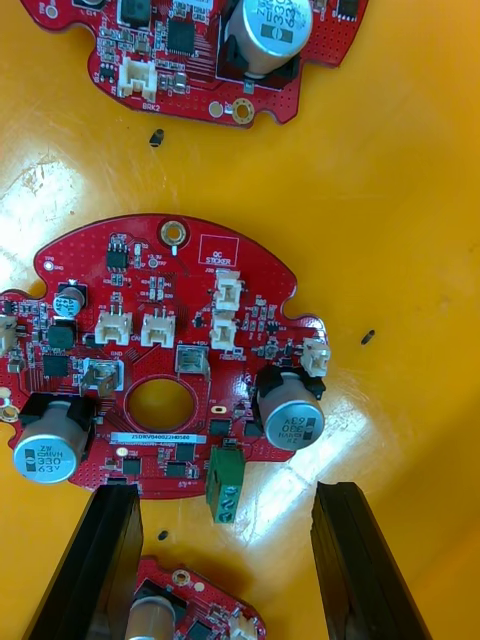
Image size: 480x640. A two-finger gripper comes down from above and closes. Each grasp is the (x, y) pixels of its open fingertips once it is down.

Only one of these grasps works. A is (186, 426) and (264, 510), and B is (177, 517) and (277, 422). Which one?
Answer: A

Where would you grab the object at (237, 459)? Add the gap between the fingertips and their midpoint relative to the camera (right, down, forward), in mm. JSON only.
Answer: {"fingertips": [[174, 466], [270, 480]], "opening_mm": 31, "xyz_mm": [-2, 50, 121]}

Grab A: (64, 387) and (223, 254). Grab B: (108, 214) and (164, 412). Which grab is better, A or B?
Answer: B

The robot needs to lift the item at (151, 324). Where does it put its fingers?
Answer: [[135, 373], [139, 272]]

